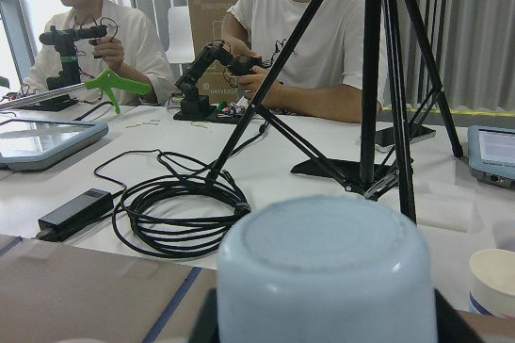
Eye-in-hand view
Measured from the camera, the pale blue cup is 0.095 metres away.
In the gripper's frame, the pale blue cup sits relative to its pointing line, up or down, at 0.035 metres up.
